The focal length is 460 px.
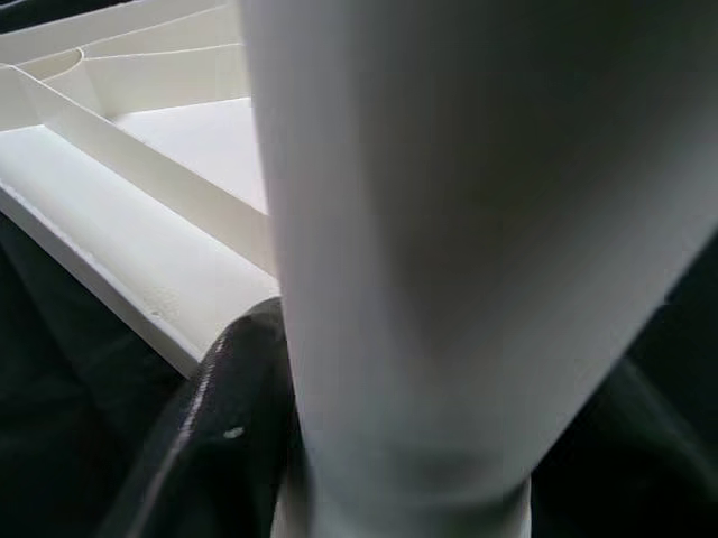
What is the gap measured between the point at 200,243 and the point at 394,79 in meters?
0.14

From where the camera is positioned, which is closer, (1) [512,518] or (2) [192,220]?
(1) [512,518]

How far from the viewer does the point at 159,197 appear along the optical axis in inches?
7.31

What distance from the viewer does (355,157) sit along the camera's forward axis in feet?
0.16

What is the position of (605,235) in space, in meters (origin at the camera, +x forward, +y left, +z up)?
(0.054, -0.030, 0.003)

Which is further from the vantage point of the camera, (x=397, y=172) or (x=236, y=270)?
(x=236, y=270)

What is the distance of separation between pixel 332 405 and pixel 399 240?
22 mm

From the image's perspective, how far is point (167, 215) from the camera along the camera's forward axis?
180 mm

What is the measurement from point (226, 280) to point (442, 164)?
0.12m

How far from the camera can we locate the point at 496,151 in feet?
0.15

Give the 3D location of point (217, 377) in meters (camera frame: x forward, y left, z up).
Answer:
(0.062, 0.019, -0.016)

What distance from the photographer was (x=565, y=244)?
53 millimetres

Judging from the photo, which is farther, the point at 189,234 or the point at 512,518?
the point at 189,234

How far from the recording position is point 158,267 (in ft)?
0.51

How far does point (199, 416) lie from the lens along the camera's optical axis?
0.06 m

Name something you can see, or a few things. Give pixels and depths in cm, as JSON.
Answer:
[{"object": "leg", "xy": [449, 224], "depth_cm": 4.9}]

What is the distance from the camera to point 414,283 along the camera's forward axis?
0.175 feet

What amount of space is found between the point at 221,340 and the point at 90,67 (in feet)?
0.81
